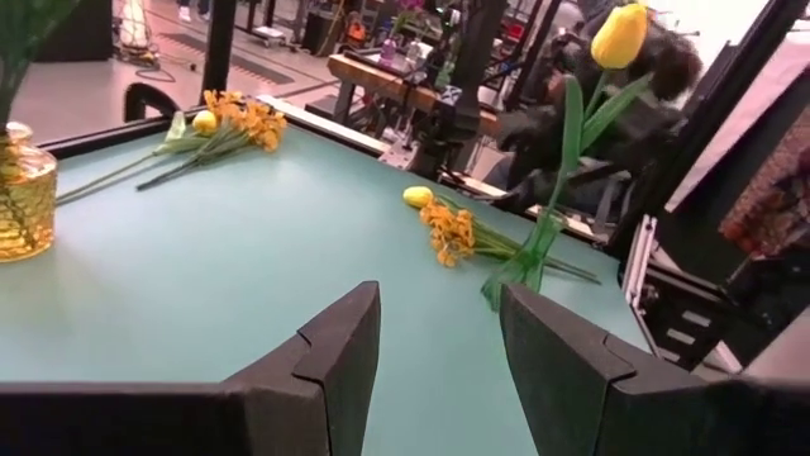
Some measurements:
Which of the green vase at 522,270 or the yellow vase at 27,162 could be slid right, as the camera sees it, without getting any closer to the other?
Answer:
the green vase
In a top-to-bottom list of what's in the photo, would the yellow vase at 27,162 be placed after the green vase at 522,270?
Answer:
no
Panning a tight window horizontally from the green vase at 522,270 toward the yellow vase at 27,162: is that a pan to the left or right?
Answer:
left
